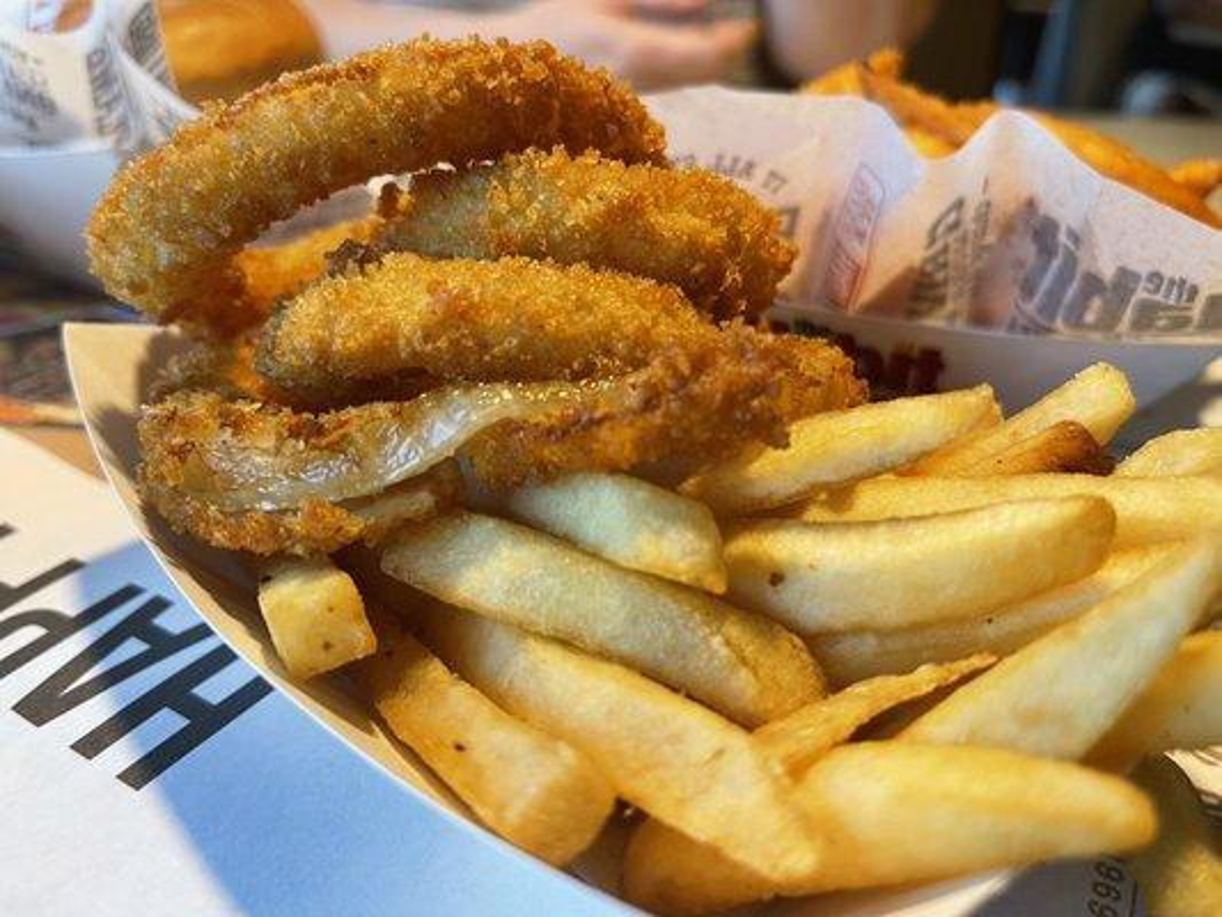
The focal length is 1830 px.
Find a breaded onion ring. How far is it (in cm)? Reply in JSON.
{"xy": [331, 154], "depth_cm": 25.9}
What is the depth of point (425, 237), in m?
0.267
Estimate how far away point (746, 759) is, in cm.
20.8
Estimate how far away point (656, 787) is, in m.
0.212
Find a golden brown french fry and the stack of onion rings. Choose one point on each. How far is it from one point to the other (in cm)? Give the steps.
Golden brown french fry: at (608, 610), depth: about 22.6 cm
Stack of onion rings: at (441, 294), depth: about 24.3 cm
Gap across the image: about 4.6 cm
Depth gap = 24.3 - 22.6 = 1.7 cm
Distance = sqrt(gap across the image^2 + depth gap^2) = sqrt(4.6^2 + 1.7^2) = 4.9 cm
